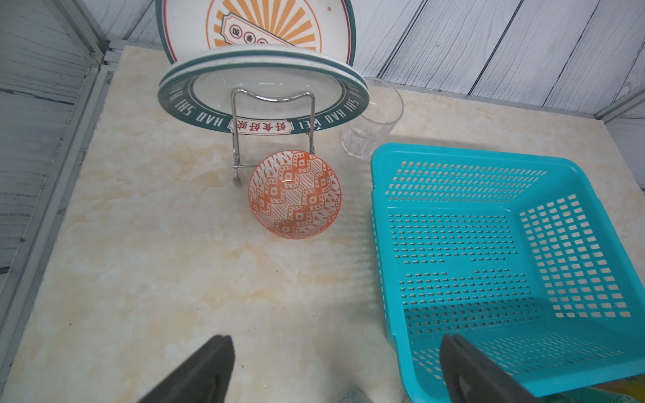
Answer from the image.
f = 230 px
**Question:** So which is further, point [211, 187] or point [330, 63]?
**Answer:** Point [211, 187].

**Question:** What's the camera depth reading for point [195, 146] in cm?
**Answer:** About 33.2 cm.

**Question:** What distance is there between point [497, 43] and point [330, 63] in cm?
**Answer:** About 47.3 cm.

